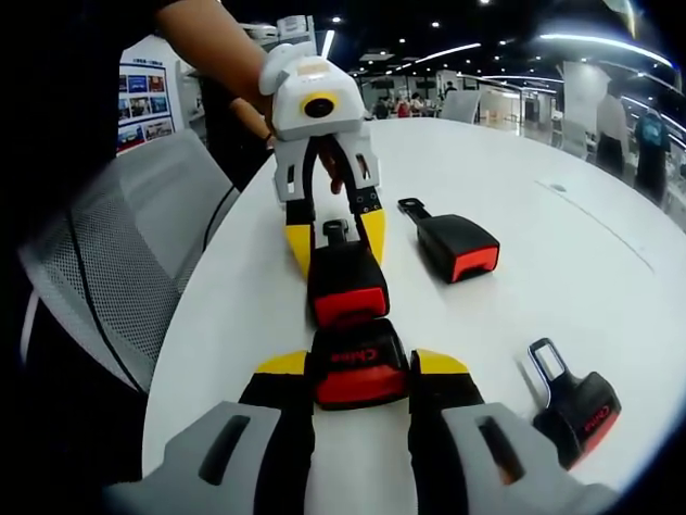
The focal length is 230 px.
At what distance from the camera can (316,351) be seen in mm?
115

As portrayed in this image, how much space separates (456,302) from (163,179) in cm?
47.9

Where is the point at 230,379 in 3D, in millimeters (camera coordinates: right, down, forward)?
(-80, 86, 131)

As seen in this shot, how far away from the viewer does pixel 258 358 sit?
14.5 centimetres

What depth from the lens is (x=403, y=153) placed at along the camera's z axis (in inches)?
21.36

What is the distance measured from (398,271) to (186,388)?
0.671ft

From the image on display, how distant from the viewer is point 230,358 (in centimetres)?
14.6

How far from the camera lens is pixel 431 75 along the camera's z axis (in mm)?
4546

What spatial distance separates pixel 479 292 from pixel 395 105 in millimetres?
5800

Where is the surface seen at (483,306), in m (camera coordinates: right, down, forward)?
(0.105, 0.038, 0.146)

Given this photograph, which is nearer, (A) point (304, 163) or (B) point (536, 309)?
(B) point (536, 309)

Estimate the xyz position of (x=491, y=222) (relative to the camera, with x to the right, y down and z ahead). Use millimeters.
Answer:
(177, -42, 232)

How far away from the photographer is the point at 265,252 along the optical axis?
254 mm

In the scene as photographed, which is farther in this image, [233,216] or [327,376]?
[233,216]

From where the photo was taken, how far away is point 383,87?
16.024ft

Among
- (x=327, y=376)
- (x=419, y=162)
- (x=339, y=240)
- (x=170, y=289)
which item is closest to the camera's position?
(x=327, y=376)

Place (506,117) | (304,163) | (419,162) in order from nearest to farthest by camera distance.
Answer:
(304,163)
(419,162)
(506,117)

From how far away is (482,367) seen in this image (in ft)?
0.362

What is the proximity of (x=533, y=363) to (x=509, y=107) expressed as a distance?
667.2 centimetres

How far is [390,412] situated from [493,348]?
7.8 cm

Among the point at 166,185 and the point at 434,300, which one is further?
the point at 166,185

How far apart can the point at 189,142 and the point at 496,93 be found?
6790mm

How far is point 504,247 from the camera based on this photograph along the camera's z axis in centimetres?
19.3
